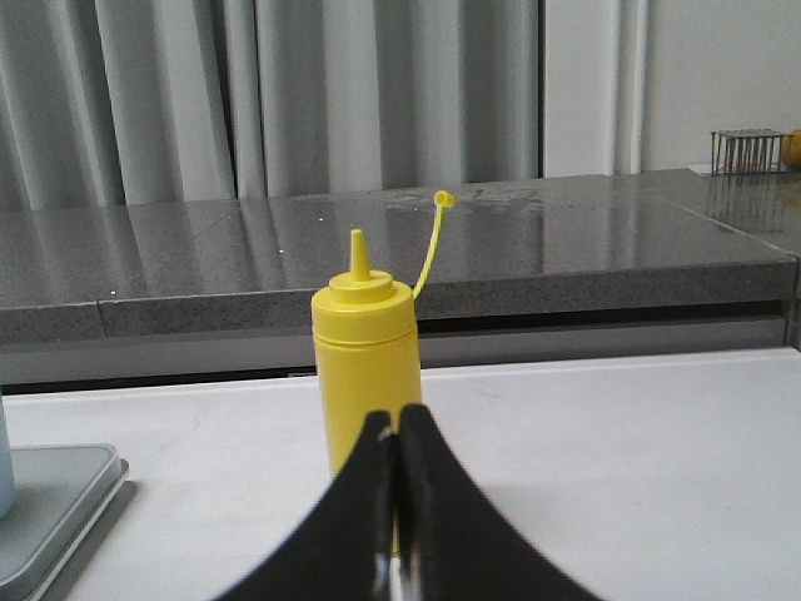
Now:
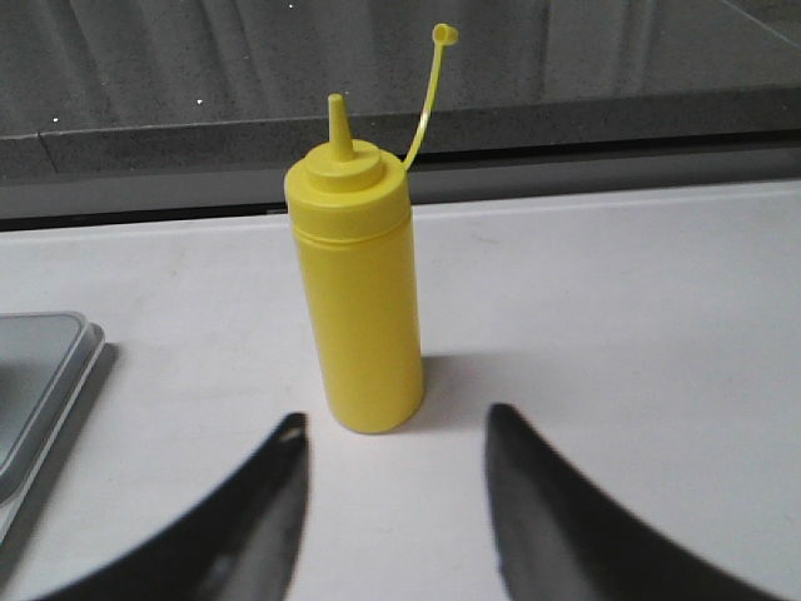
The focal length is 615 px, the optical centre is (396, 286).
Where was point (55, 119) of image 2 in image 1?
[113, 292]
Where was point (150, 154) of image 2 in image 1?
[191, 320]
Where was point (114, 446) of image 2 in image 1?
[125, 569]
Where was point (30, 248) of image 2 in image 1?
[68, 405]
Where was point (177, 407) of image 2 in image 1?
[189, 536]
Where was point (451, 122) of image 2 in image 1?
[455, 292]
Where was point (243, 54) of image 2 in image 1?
[278, 249]
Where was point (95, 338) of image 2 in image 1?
[120, 470]
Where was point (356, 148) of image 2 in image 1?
[372, 274]
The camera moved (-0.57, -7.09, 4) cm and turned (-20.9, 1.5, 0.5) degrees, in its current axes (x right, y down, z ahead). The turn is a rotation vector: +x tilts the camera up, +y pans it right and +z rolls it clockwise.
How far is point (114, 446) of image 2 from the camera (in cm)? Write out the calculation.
Match in image 1: (125, 569)
Lens distortion: small
Without the rotation = (125, 569) rotated by (20.9, -1.5, -0.5) degrees = (133, 331)
Disparity in y = 331 - 446 = -115 px
Pixels from centre = 331 - 286 = 45 px
Depth = (focal length * move down - pixels from centre * move ahead) / disparity = (615 * (-7.09) - 45 * 4) / (-115) = (-4360.35 - 180) / (-115) = -4540.35 / (-115) = 39.5 cm
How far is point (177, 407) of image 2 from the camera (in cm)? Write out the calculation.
Match in image 1: (189, 536)
Lens distortion: small
Without the rotation = (189, 536) rotated by (20.9, -1.5, -0.5) degrees = (188, 302)
Disparity in y = 302 - 407 = -105 px
Pixels from centre = 302 - 286 = 16 px
Depth = (focal length * move down - pixels from centre * move ahead) / disparity = (615 * (-7.09) - 16 * 4) / (-105) = (-4360.35 - 64) / (-105) = -4424.35 / (-105) = 42.1 cm
